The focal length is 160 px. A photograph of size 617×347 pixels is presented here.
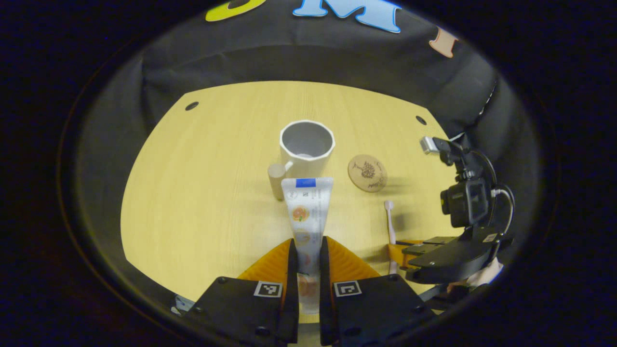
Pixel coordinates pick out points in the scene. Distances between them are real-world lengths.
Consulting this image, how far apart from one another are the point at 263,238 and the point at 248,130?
0.292 m

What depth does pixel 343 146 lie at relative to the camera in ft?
1.168

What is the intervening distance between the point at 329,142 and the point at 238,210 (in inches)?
8.30

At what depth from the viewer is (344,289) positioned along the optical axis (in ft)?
0.190

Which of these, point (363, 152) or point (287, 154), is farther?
point (363, 152)

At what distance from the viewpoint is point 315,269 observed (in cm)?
11.0

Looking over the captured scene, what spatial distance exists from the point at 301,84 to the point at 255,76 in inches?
8.31

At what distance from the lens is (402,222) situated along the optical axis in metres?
0.274

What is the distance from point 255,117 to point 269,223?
1.049ft

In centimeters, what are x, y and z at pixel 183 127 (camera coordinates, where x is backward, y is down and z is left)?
(-34.9, -17.7, 39.8)

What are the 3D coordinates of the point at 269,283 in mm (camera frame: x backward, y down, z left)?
(-64, 67, 21)

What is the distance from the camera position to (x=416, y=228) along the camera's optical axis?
26.8 centimetres

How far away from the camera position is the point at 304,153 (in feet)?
1.072

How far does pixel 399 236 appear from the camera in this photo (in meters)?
0.259

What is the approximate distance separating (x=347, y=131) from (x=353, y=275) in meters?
0.378

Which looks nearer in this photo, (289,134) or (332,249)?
(332,249)

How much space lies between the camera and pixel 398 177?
1.082 ft

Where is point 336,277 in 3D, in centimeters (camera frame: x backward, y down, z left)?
(-7.5, 7.1, -1.7)

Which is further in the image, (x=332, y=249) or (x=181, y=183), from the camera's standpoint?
(x=181, y=183)

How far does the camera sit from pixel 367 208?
0.285 metres

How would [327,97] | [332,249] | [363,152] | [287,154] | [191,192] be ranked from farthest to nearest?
[327,97] > [363,152] > [191,192] > [287,154] > [332,249]

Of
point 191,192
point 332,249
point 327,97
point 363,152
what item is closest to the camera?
point 332,249

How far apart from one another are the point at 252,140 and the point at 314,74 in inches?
17.18
